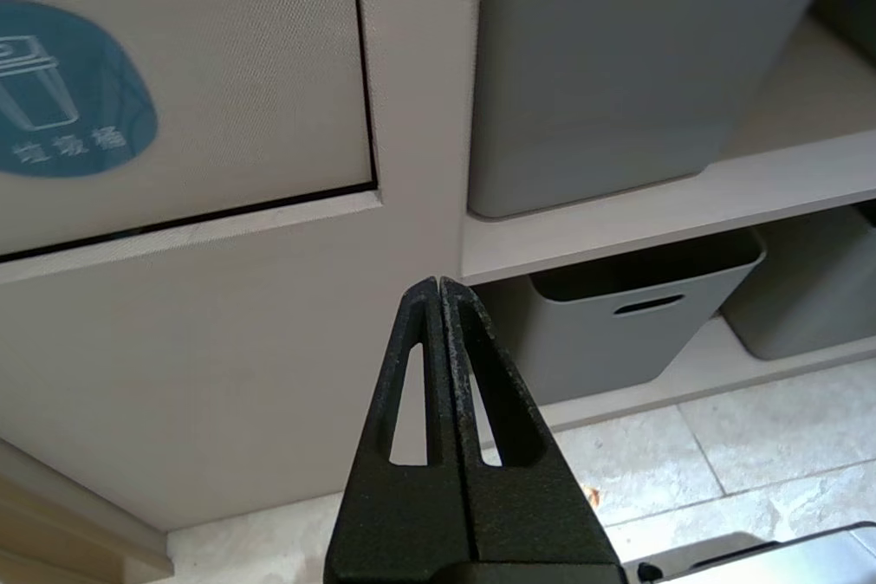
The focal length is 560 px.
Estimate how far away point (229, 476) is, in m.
0.649
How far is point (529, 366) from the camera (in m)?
0.688
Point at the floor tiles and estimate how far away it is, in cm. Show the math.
Position in the image: (743, 469)
Endpoints: (805, 375), (828, 470)
Apparent size = √((828 - 805)² + (470 - 375)²) = 98 px
Physical size ≈ 14.1 cm
Distance = focal length · physical size / apparent size = 560 · 14.1 / 98 = 80.6 cm
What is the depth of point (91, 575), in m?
0.671
